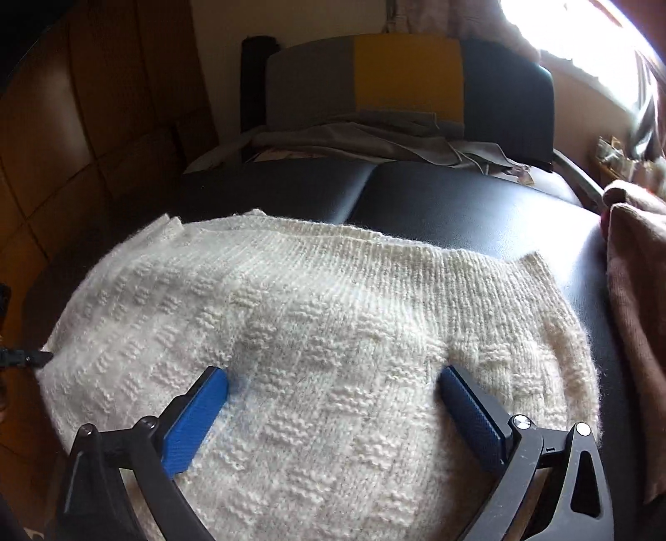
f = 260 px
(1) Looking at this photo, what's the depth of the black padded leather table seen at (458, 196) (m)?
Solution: 0.302 m.
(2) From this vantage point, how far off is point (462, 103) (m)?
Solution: 0.603 m.
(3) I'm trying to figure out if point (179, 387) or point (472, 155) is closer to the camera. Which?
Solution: Point (179, 387).
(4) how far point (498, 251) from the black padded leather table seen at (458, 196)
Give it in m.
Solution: 0.118 m.
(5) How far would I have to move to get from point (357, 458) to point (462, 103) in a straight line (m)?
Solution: 0.953 m.
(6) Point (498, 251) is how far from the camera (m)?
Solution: 0.222 m.
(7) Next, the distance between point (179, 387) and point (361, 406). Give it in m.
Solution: 0.085 m.
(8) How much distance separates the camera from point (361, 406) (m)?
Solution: 0.090 m.
